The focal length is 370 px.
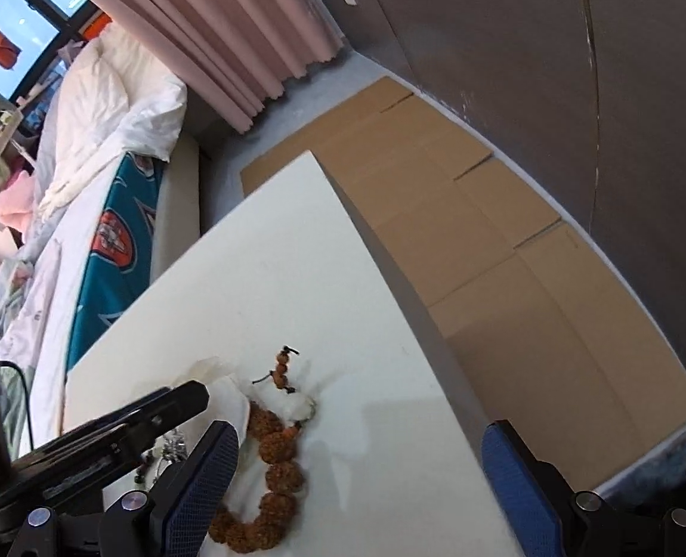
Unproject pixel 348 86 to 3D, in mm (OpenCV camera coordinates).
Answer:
(17, -780, 1346)

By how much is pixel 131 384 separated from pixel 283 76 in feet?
5.098

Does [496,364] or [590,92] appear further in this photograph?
[496,364]

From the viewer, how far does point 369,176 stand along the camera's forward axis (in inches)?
38.76

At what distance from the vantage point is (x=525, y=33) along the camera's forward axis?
1.356 ft

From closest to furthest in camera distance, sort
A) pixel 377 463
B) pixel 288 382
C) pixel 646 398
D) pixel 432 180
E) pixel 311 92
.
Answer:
pixel 377 463
pixel 288 382
pixel 646 398
pixel 432 180
pixel 311 92

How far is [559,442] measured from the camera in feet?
1.487

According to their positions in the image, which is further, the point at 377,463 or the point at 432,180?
the point at 432,180

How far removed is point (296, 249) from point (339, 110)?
1.171 meters

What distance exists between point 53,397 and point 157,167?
89.2cm

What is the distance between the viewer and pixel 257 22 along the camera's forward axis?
48.45 inches

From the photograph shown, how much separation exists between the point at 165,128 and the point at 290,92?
0.714 m

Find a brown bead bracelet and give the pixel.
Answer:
(274,485)

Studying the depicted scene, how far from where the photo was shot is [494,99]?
2.204 feet

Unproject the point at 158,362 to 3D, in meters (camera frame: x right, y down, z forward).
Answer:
(-0.165, 0.070, 0.293)

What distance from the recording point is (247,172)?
1.347 meters

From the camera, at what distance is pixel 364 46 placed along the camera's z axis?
1342 mm

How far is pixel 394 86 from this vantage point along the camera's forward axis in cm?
119.1
